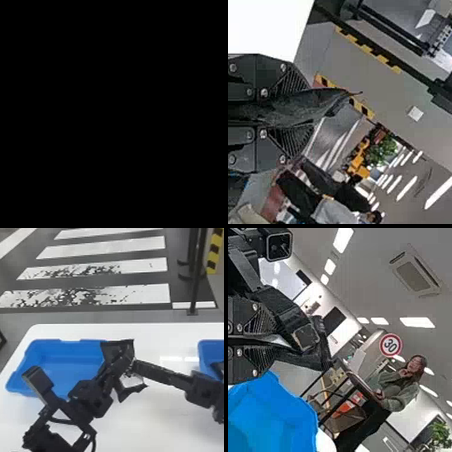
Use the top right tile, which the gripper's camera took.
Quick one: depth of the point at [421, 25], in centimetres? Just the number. 622.9
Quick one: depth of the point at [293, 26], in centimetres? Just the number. 56.9
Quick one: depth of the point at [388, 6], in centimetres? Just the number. 335.5
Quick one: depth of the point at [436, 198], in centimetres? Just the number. 469.7
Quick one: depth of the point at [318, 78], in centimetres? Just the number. 277.0
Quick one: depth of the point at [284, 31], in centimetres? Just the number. 55.2
